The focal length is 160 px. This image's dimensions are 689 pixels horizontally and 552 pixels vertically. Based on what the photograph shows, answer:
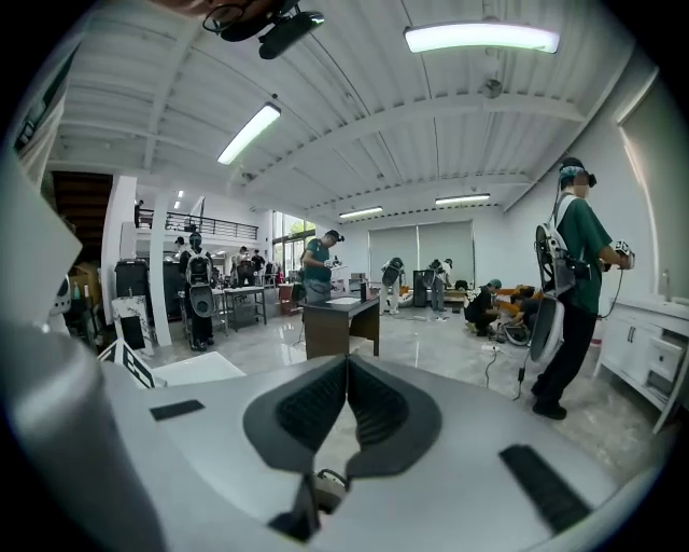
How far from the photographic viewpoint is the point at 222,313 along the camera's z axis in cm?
272.6

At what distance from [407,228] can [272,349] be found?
4.76 meters

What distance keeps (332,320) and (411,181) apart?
3.29 meters

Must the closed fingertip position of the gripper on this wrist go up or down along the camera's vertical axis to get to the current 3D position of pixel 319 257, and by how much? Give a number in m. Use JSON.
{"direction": "up", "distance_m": 0.316}

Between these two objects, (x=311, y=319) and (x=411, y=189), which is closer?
(x=311, y=319)

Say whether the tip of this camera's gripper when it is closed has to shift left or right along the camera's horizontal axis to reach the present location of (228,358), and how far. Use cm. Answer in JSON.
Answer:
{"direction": "left", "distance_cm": 152.2}

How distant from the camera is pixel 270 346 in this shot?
2145mm

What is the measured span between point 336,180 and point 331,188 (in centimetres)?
32.6

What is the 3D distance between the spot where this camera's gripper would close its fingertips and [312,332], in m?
1.39

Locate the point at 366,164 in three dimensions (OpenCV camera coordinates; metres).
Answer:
(0.316, -1.968, 2.513)

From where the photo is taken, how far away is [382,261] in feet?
17.58

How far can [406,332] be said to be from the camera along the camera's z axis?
2.63 meters

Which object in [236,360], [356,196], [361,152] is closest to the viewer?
[236,360]

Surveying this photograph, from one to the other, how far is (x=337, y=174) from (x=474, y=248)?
4258 mm

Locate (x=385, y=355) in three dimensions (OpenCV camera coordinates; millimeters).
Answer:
(472, 994, 1910)

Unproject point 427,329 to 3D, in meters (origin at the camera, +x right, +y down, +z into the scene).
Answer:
(1.432, 0.953, 2.690)

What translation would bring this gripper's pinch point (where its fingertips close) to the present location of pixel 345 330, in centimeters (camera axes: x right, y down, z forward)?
(-2.0, 36.7, 112.1)

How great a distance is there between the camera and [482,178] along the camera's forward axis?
235.3 centimetres

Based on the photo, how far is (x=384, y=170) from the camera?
2691mm

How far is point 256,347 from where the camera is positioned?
81.34 inches

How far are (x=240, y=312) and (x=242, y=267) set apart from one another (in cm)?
179.7

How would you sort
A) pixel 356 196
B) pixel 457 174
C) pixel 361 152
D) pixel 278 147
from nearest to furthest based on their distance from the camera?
pixel 278 147 < pixel 361 152 < pixel 457 174 < pixel 356 196

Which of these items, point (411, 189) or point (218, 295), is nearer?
point (218, 295)

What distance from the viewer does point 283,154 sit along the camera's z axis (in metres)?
2.10

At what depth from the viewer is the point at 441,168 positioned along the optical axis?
2.44 m

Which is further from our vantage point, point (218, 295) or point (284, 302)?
point (284, 302)

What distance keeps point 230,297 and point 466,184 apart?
5.15 m
